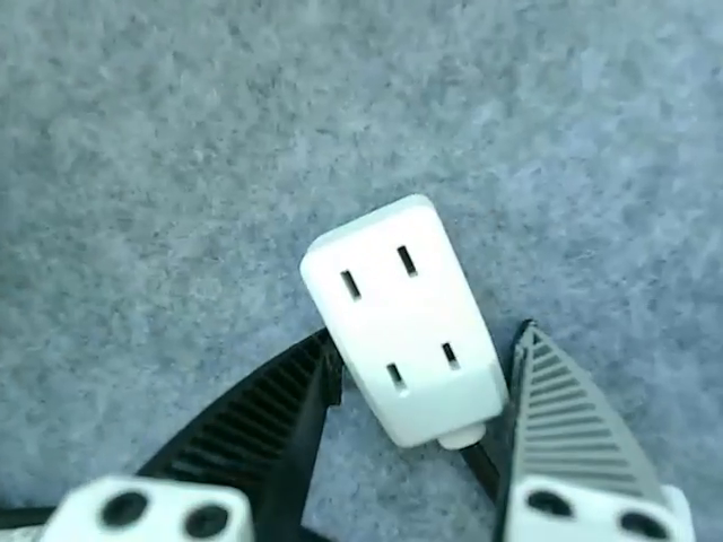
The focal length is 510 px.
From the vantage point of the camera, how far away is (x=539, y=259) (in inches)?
4.48

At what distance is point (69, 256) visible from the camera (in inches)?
4.92

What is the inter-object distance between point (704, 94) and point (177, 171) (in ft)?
0.367

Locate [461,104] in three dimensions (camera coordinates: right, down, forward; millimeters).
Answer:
(21, -35, 107)

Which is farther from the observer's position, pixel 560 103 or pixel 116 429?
pixel 116 429

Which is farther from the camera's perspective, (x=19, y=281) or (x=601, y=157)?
(x=19, y=281)

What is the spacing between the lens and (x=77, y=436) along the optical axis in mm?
139

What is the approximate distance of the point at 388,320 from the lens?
0.332 ft

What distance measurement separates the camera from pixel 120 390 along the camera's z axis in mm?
133

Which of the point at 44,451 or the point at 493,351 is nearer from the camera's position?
the point at 493,351

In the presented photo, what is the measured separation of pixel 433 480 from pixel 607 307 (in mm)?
61

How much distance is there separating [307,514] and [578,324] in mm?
86

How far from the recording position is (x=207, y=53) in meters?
0.109

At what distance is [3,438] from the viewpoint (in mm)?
142

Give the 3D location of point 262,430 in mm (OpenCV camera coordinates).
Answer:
(-18, 30, 95)

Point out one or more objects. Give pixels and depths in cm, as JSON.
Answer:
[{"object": "grey carpet", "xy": [170, 136], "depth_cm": 11.5}, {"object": "white rectangular plastic outlet block", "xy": [394, 315], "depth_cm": 10.1}]

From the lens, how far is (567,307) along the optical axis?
116mm

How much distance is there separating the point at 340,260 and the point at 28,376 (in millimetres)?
96
